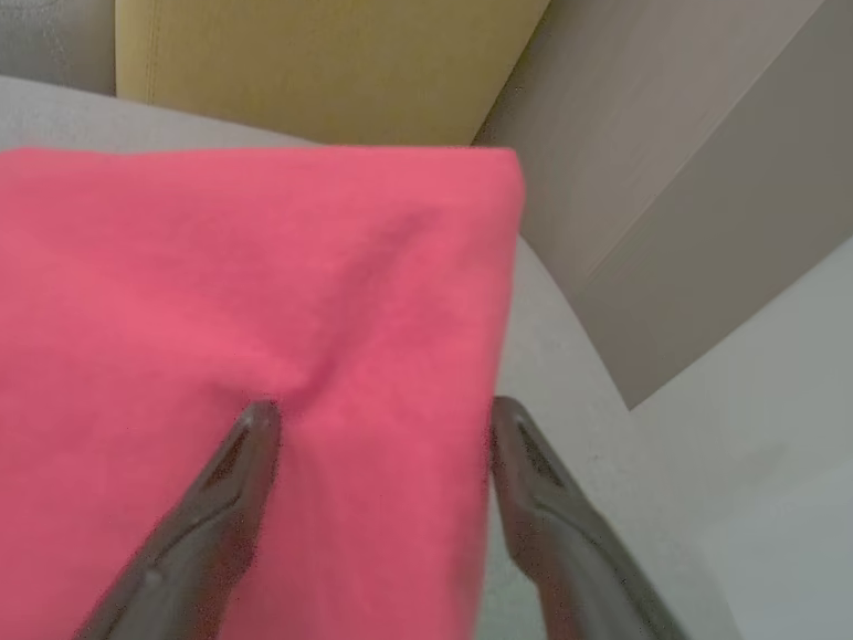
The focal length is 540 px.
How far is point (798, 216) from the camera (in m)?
0.375
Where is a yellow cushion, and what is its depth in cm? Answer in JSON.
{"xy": [337, 37], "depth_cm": 39.1}
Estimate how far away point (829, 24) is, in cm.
27.8
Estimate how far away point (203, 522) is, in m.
0.079
